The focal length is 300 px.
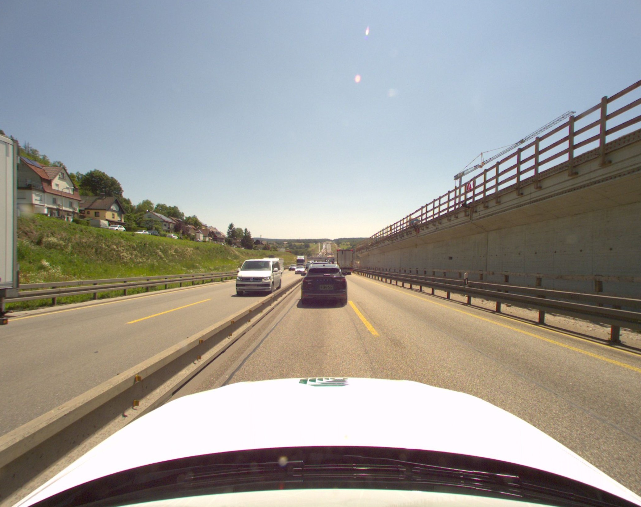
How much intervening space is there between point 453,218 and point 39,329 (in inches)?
798

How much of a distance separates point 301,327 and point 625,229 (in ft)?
34.4

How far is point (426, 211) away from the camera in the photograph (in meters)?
24.3

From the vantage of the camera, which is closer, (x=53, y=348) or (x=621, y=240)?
(x=53, y=348)

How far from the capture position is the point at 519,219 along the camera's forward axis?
13992mm

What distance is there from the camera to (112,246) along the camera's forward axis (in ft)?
104

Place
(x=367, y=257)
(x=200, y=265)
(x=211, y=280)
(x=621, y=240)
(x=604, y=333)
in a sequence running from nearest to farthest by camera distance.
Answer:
(x=604, y=333)
(x=621, y=240)
(x=211, y=280)
(x=200, y=265)
(x=367, y=257)

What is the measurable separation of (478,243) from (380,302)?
9.72 meters

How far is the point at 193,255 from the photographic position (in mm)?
64732

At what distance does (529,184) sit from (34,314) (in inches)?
640

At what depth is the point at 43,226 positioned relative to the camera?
6.47 meters

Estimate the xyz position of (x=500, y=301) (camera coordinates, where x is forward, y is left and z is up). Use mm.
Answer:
(9413, -5677, -1491)

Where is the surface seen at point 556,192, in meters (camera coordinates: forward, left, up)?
(10.94, -8.55, 2.15)

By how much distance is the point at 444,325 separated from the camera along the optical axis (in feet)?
24.3

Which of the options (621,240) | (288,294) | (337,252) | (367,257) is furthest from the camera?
(367,257)

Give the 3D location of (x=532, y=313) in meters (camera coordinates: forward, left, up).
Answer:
(9.38, -6.69, -1.86)

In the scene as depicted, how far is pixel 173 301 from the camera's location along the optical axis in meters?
13.0

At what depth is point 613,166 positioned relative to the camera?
8807mm

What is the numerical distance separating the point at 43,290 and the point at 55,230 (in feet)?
4.41

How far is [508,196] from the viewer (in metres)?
13.8

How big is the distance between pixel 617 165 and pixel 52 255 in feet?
48.6

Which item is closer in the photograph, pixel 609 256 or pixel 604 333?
pixel 604 333
